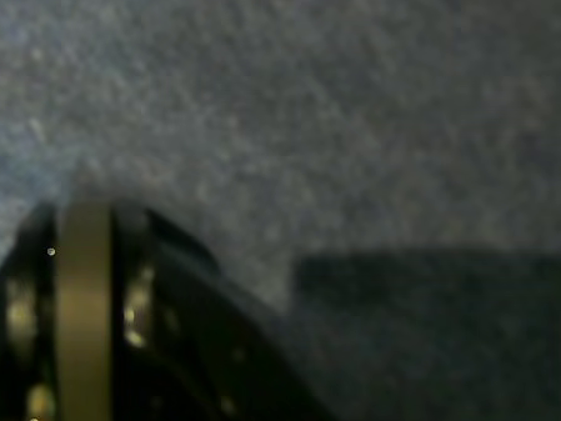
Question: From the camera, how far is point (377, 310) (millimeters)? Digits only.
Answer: 118

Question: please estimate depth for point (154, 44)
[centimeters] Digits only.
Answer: 11.6

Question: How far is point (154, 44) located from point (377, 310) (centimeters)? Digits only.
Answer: 5.8

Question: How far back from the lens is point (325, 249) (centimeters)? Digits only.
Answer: 11.8

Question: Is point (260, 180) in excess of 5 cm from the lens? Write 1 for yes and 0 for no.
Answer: 1

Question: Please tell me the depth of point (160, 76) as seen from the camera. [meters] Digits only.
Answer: 0.116

